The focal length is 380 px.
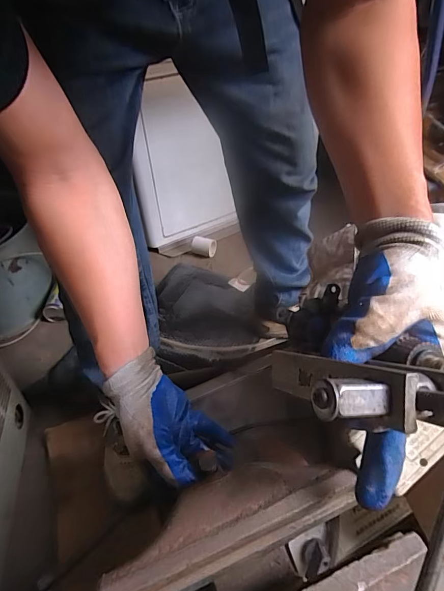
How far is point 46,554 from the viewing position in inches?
25.21

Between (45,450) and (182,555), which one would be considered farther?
(45,450)

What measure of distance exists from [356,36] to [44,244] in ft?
1.075

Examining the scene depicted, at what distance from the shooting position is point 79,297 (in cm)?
38.2

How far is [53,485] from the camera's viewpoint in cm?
73.0

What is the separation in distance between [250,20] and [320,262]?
30.2 centimetres

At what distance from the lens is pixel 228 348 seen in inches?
37.67

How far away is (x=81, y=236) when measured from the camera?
1.226 ft

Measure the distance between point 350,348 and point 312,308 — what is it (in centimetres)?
9.6

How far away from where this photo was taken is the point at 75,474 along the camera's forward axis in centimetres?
74.5

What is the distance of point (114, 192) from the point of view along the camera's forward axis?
1.308ft

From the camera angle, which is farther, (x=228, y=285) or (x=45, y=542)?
(x=228, y=285)

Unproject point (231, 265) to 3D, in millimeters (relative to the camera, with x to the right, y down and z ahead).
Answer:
(31, -96, 1203)

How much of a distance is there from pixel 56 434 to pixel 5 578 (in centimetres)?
24.5

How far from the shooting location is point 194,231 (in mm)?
1263

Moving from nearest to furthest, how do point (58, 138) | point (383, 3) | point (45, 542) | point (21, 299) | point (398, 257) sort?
1. point (398, 257)
2. point (383, 3)
3. point (58, 138)
4. point (45, 542)
5. point (21, 299)

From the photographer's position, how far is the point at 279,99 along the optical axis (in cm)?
58.1

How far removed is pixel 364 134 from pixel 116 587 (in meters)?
0.351

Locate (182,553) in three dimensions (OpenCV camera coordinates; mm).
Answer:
(-26, 167, 245)

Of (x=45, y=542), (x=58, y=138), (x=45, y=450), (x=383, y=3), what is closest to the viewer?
(x=383, y=3)

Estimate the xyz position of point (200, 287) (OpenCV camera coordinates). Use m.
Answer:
(-0.065, -0.024, 1.135)

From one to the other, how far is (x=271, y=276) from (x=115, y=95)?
1.602ft

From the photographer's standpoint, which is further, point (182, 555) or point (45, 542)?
point (45, 542)
